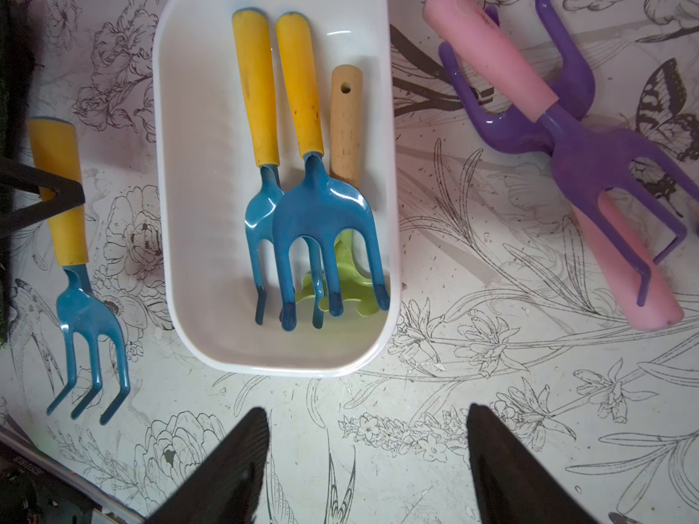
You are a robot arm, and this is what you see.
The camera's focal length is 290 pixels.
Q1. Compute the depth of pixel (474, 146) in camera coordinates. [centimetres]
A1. 20.4 centimetres or so.

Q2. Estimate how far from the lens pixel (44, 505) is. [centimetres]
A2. It's about 35.5 centimetres away.

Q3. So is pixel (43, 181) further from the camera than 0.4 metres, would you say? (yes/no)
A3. no

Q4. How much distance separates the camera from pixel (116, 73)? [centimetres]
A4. It's roughly 30.7 centimetres from the lens.

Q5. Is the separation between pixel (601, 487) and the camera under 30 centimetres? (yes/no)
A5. yes

